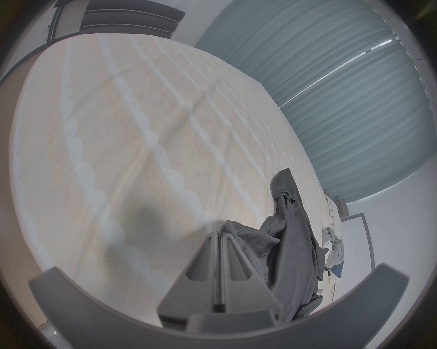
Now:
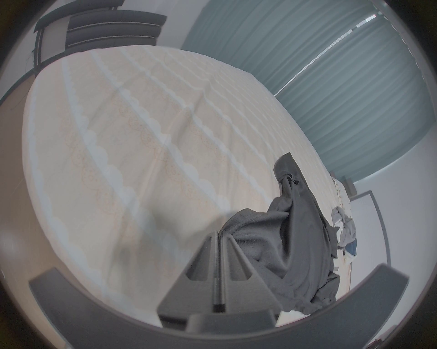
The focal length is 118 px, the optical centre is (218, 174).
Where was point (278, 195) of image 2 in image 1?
[272, 214]
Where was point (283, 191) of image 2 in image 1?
[277, 210]
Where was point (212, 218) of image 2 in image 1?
[193, 238]
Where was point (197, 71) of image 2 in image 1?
[205, 70]
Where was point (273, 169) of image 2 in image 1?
[270, 185]
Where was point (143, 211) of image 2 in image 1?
[113, 222]
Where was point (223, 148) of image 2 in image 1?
[218, 156]
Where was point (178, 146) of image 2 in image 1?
[165, 148]
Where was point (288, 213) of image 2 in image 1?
[280, 238]
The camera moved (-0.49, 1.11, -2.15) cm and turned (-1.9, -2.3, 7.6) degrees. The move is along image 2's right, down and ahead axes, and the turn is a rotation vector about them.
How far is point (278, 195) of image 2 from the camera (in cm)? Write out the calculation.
Same point in image 1: (272, 214)
Lens distortion: too large to triangulate
Depth ≈ 22.3 cm
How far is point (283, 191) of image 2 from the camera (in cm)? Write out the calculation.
Same point in image 1: (277, 210)
Lens distortion: too large to triangulate
Depth ≈ 23.3 cm
